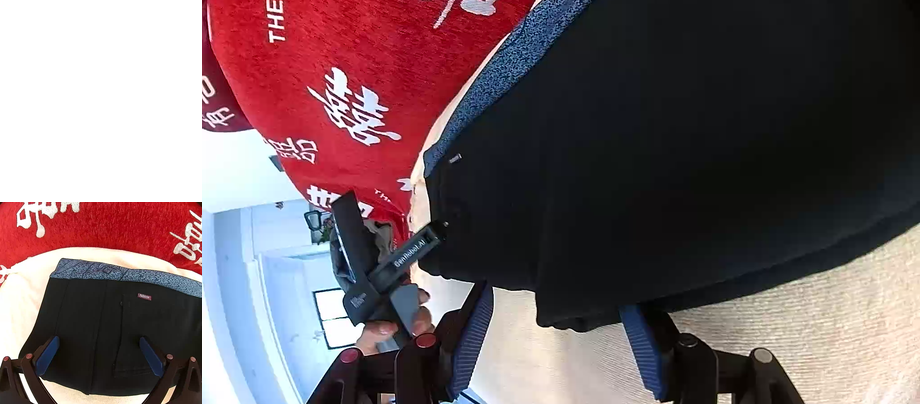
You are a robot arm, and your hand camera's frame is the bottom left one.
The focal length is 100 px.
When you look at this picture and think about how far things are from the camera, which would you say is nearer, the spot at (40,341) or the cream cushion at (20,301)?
The spot at (40,341)
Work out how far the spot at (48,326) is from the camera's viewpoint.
Approx. 0.120 m
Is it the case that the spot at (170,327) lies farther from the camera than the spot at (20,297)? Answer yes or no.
No
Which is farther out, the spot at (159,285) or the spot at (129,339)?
The spot at (159,285)
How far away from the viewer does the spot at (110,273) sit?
Approx. 0.138 m
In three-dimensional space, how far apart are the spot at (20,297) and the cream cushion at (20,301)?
Approx. 0.009 m
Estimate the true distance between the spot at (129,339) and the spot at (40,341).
Approx. 0.124 m
